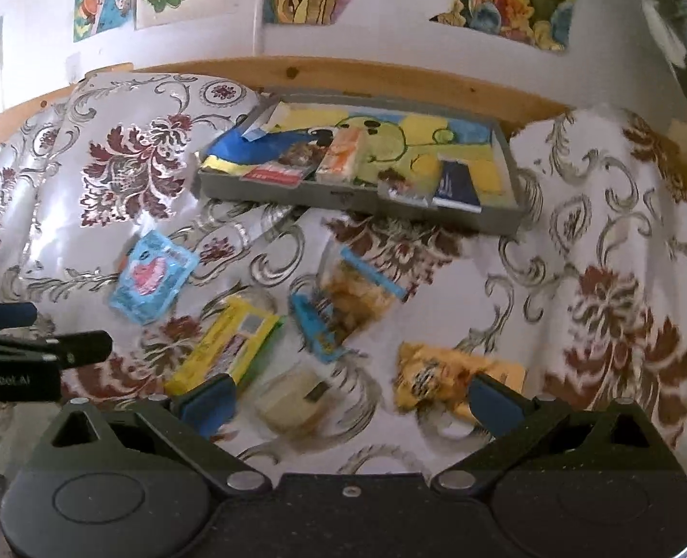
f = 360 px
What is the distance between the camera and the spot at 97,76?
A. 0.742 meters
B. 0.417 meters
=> B.
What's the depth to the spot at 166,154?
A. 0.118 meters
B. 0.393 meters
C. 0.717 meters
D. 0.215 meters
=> B.
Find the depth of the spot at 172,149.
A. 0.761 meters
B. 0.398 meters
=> B.
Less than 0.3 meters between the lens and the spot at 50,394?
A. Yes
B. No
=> A.
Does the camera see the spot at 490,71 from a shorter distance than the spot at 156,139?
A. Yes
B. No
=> B.
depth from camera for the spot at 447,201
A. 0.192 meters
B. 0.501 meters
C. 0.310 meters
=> C.
